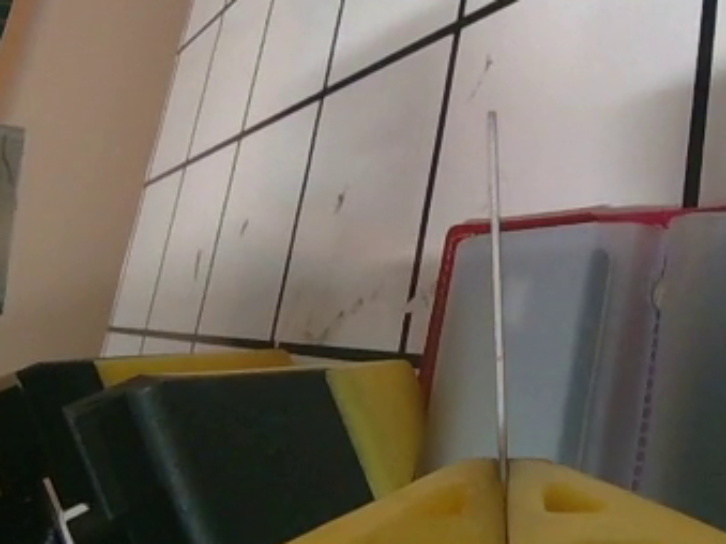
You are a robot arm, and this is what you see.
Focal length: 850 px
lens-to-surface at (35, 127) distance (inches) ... 25.4
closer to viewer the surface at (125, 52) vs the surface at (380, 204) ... surface at (380, 204)
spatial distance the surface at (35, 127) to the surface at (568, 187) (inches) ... 21.6
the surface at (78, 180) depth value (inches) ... 25.7
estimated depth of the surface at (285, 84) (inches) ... 15.1
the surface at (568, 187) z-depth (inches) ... 7.2
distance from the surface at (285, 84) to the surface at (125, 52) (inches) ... 13.2
